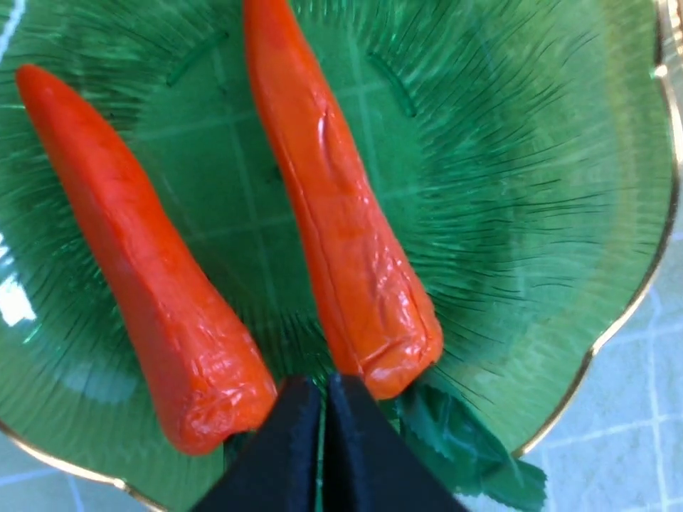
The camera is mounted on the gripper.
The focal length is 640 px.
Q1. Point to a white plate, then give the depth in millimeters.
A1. I can't spot any white plate.

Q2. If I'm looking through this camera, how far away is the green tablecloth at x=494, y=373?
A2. This image doesn't seem to have a green tablecloth in it.

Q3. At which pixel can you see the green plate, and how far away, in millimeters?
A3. x=527, y=178, 236 mm

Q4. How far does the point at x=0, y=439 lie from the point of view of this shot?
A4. Approx. 242 mm.

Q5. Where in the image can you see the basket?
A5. I don't see the basket anywhere in the frame.

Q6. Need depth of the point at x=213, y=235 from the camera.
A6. Approx. 233 mm.

